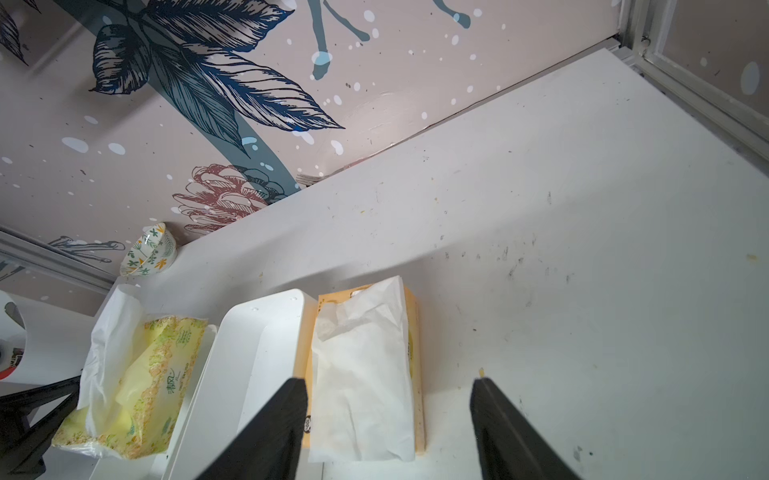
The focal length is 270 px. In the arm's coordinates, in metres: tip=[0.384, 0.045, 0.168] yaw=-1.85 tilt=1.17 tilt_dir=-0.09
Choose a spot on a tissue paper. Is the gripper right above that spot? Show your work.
Tissue paper: pixel (361, 381)
Going straight down, the gripper lands at: (473, 432)
Error right in the picture ≈ -0.067 m
Error up in the picture ≈ 0.029 m
Picture right, in the arm's axes = (cos(yaw), sin(yaw)) = (cos(-1.85), sin(-1.85)) = (-0.276, -0.961)
Picture up, in the arm's axes = (-sin(yaw), cos(yaw)) = (0.961, -0.276)
Move = error right × picture right + error up × picture up = -0.067 × (-0.276, -0.961) + 0.029 × (0.961, -0.276) = (0.046, 0.056) m
New position = tip + move = (0.384, 0.045) + (0.046, 0.056) = (0.430, 0.101) m
Distance to move = √(0.046² + 0.056²) = 0.072 m
Lined up (within 0.02 m)? 0.072 ≥ 0.02, so no
